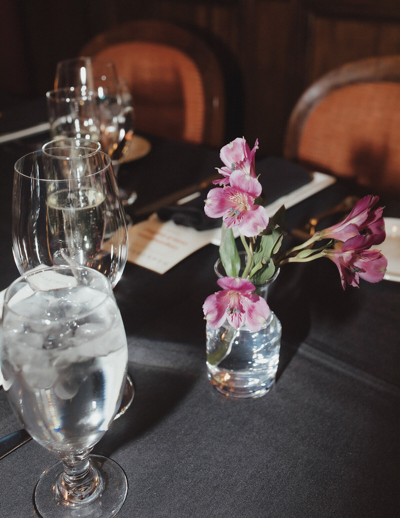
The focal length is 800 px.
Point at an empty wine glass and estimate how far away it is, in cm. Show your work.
Location: (68, 211)
Endpoints: (37, 151), (113, 287)
Apparent size = sqrt((113 - 37)^2 + (287 - 151)^2) = 156 px
Actual size ≈ 12.8 cm
Depth = focal length * actual size / apparent size = 800 * 12.8 / 156 = 65.6 cm
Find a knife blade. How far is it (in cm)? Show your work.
Location: (176, 196)
Endpoints: (135, 215), (220, 175)
Apparent size = sqrt((220 - 135)^2 + (215 - 175)^2) = 94 px
Actual size ≈ 10.8 cm
Depth = focal length * actual size / apparent size = 800 * 10.8 / 94 = 91.9 cm
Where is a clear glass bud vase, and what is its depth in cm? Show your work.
Location: (244, 351)
Endpoints: (239, 397), (244, 253)
Apparent size = sqrt((244 - 239)^2 + (397 - 253)^2) = 144 px
Actual size ≈ 11.8 cm
Depth = focal length * actual size / apparent size = 800 * 11.8 / 144 = 65.6 cm
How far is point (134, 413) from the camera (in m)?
0.649
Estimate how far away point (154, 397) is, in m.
0.661
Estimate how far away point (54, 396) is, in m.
0.553
